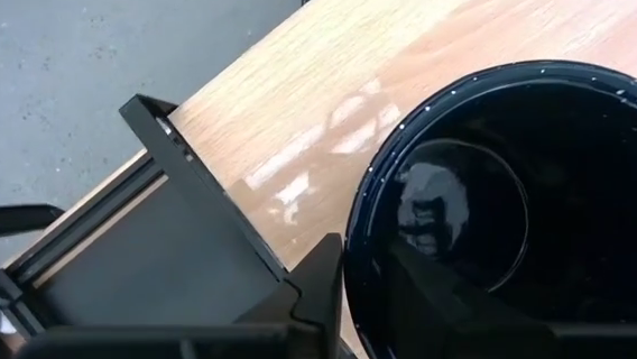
The range offset of the surface at <100, 84> beyond the surface at <441, 282> is 106.8 cm.
The range offset of the surface at <8, 184> beyond the surface at <575, 0> is 97.3 cm.
distance from the surface at <8, 184> to the surface at <575, 0> is roughly 146.4 cm
From the lens, the surface at <190, 63> is about 111.9 cm away.
